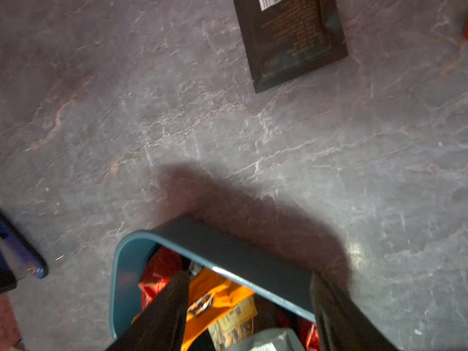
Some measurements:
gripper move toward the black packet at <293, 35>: right 37 mm, up 110 mm, forward 133 mm
